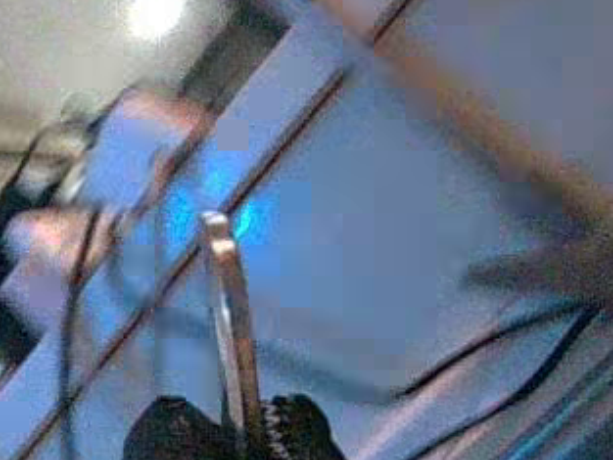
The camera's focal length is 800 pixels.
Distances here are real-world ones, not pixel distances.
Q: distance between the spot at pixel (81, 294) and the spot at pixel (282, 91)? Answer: 7.0in
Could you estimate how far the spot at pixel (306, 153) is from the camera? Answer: 18.7in
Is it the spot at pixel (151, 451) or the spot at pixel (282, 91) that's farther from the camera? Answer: The spot at pixel (282, 91)
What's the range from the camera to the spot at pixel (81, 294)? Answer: 19.0in
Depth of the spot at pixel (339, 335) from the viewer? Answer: 18.9in
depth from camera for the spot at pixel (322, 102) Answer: 18.5in
